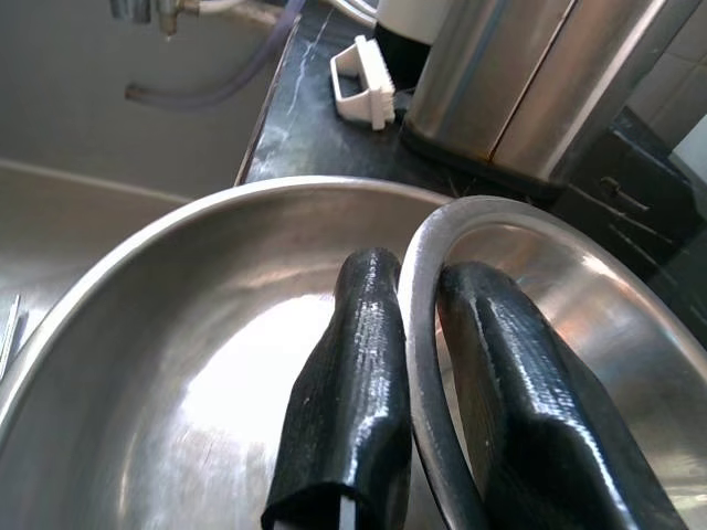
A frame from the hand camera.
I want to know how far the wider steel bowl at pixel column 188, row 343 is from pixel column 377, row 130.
approx 17.8 centimetres

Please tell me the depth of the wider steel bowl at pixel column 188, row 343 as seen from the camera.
Around 13.7 centimetres.

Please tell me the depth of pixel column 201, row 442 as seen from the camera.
The camera is 12.2 centimetres from pixel column 201, row 442.

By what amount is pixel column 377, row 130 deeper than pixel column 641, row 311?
by 11.2 centimetres

